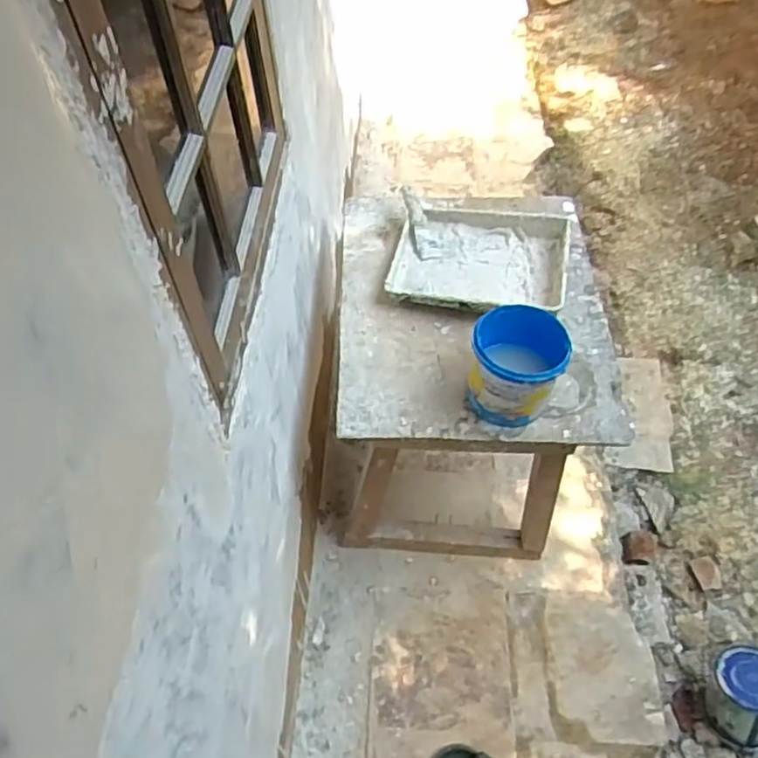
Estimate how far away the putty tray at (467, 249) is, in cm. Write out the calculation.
Edge pixels: (395, 247), (568, 263)
Real size: about 37.1 cm
Apparent size = sqrt((568 - 395)^2 + (263 - 247)^2) = 174 px
Focal length: about 670 px
Depth = focal length * real size / apparent size = 670 * 37.1 / 174 = 142.9 cm
